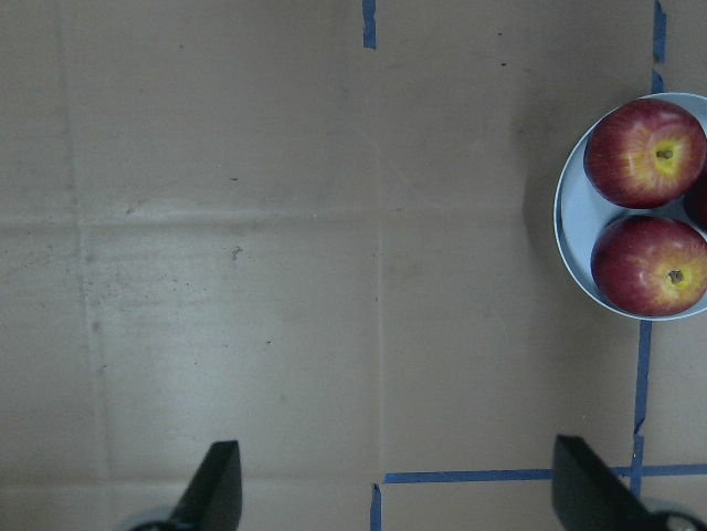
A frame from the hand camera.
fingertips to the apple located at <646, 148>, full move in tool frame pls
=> 0.191 metres right, 0.117 metres up, 0.214 metres forward.
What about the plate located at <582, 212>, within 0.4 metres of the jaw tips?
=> Yes.
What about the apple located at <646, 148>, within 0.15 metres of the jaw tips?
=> No.
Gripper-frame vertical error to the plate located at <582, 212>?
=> 0.071 metres up.
